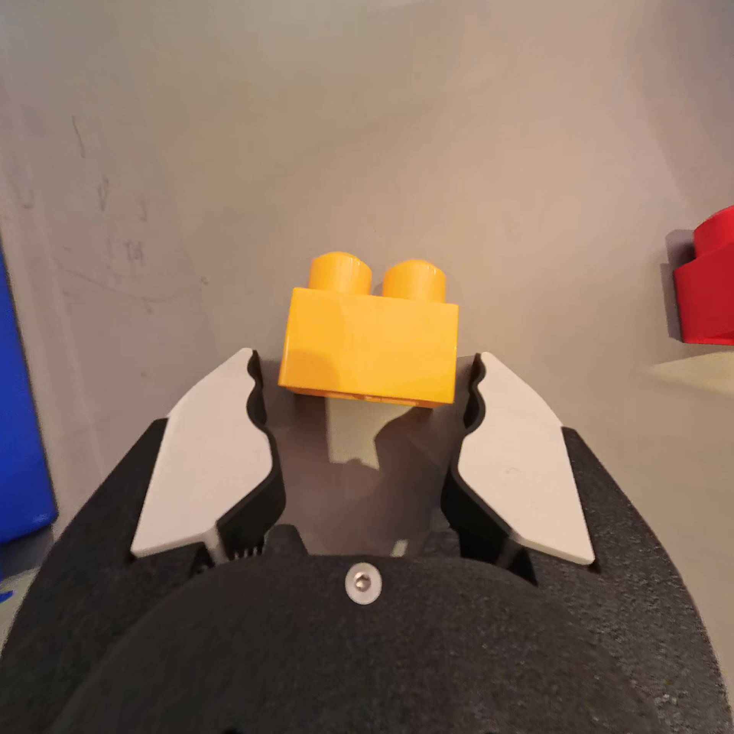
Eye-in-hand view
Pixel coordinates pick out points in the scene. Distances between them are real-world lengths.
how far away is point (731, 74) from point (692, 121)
In the real scene, point (692, 121) and point (731, 74) are separated by 43 mm, point to point.

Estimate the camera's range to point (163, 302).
The range from the camera to point (163, 302) is 146 mm.

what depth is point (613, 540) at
In camera coordinates, point (613, 540) has a depth of 60 mm.

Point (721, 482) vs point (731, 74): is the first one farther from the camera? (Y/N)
N.

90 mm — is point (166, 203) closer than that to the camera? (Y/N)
N.

